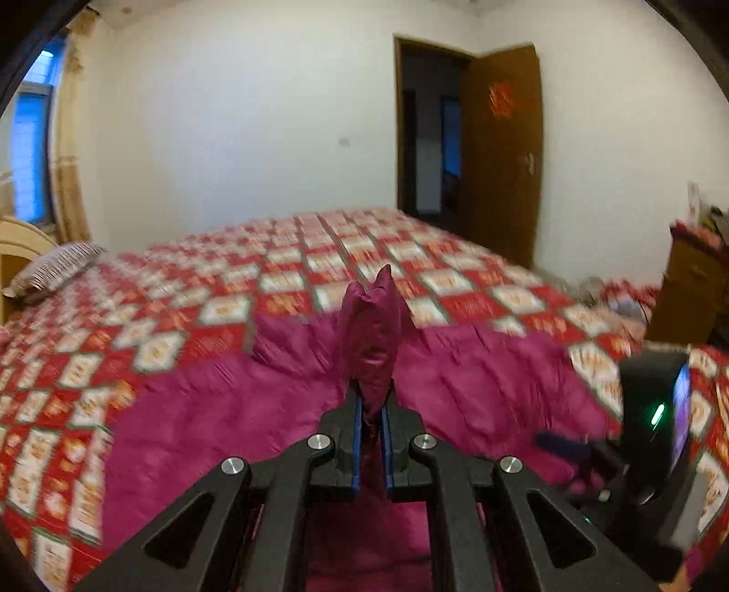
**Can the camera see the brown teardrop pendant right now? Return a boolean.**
false

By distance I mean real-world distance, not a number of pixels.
**Calculate the distance from point [289, 135] to point [351, 166].**
The distance is about 0.53 meters.

